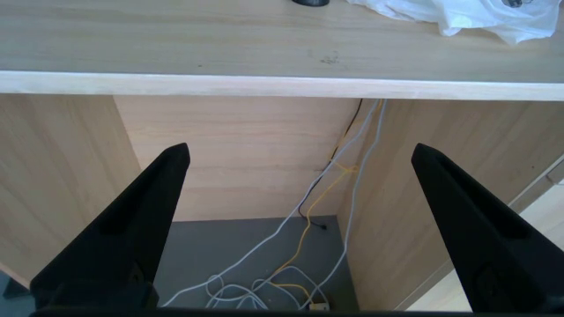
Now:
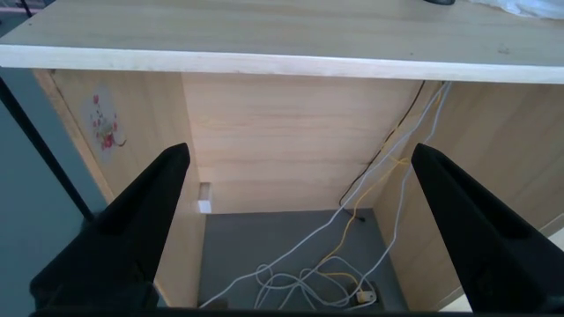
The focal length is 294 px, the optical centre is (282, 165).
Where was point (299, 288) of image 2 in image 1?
[249, 300]
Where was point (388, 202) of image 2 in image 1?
[346, 210]
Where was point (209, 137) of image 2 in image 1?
[147, 145]
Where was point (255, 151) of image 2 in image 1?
[198, 159]
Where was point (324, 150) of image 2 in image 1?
[272, 156]
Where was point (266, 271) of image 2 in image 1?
[216, 282]
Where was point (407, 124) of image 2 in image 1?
[354, 130]
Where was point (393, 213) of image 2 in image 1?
[350, 222]
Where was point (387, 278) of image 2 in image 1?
[342, 289]
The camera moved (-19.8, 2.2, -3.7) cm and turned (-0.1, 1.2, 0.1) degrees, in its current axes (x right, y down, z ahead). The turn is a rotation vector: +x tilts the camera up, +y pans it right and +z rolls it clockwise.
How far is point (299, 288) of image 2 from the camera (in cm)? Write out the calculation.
In image 1: (249, 300)
Lens distortion: small
Corrected for the turn = (249, 300) rotated by (0.1, -1.2, -0.1) degrees = (243, 300)
Parallax in x = 243 − 299 = -56 px
Pixels from centre = 243 − 282 = -39 px
Depth = (focal length × move right − pixels from centre × move ahead) / parallax = (294 × (-19.8) − (-39) × (-3.7)) / (-56) = (-5821.2 − 144.3) / (-56) = -5965.5 / (-56) = 106.5 cm
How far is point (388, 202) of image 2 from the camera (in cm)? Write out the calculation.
In image 1: (346, 210)
Lens distortion: small
Corrected for the turn = (346, 210) rotated by (0.1, -1.2, -0.1) degrees = (340, 209)
Parallax in x = 340 − 388 = -48 px
Pixels from centre = 340 − 282 = 58 px
Depth = (focal length × move right − pixels from centre × move ahead) / parallax = (294 × (-19.8) − 58 × (-3.7)) / (-48) = (-5821.2 − (-214.6)) / (-48) = -5606.6 / (-48) = 116.8 cm
